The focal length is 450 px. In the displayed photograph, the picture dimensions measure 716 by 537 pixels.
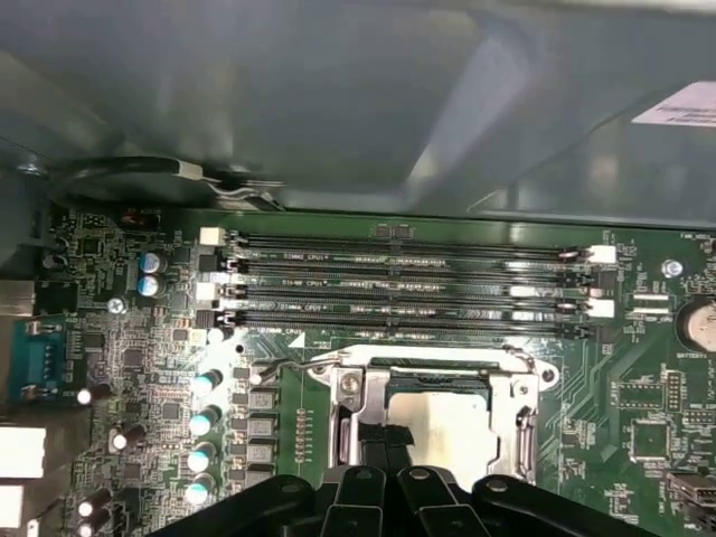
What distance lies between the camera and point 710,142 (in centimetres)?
9.2

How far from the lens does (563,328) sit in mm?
182

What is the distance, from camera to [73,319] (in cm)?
18.0

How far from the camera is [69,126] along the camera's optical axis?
10.6 centimetres

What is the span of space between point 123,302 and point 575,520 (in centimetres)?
17.0

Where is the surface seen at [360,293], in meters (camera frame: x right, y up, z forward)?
(0.002, -0.008, 0.183)

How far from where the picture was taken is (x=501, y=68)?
0.070 meters

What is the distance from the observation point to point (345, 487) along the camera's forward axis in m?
0.106

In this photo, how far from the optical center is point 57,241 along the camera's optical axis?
0.588 ft

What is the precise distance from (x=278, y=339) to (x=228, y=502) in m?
0.088

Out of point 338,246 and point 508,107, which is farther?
point 338,246

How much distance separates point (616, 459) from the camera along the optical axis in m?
0.186

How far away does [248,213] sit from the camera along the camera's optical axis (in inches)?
7.19

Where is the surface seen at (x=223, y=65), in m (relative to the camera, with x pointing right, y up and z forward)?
(-0.023, 0.037, 0.078)

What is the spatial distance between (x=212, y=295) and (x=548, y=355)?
0.139 meters

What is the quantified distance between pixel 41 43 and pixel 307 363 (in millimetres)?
136

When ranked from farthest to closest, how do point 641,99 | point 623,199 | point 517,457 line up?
point 517,457 > point 623,199 > point 641,99

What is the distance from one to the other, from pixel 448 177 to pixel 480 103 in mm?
47

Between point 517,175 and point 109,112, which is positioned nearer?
point 109,112

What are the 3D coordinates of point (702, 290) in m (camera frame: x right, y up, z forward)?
(0.149, -0.007, 0.189)

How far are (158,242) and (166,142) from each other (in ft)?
0.240

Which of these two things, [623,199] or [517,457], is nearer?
[623,199]

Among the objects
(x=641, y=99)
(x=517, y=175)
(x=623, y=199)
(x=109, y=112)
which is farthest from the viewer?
(x=623, y=199)
